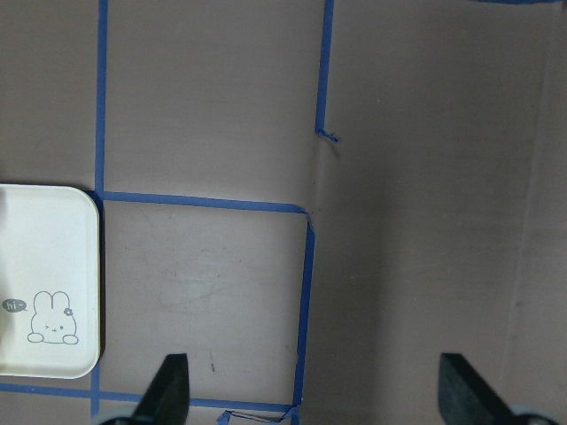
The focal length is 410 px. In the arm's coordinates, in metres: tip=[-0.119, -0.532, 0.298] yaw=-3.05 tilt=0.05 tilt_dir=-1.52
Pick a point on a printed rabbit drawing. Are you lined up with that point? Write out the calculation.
Printed rabbit drawing: at (54, 325)
Going straight down, the gripper lands at: (298, 246)
Gap right in the picture: about -0.286 m
Gap up in the picture: about -0.088 m
Picture right, in the arm's axes = (cos(yaw), sin(yaw)) = (cos(-3.05), sin(-3.05)) = (-0.996, -0.091)
Picture up, in the arm's axes = (-sin(yaw), cos(yaw)) = (0.091, -0.996)
Move = gap right * picture right + gap up * picture up = -0.286 * (-0.996, -0.091) + (-0.088) * (0.091, -0.996) = (0.277, 0.114) m
New position = tip + move = (-0.119, -0.532) + (0.277, 0.114) = (0.158, -0.418) m
Length of the move = sqrt(0.277^2 + 0.114^2) = 0.300 m
Lined up (within 0.02 m)? 0.300 >= 0.02, so no
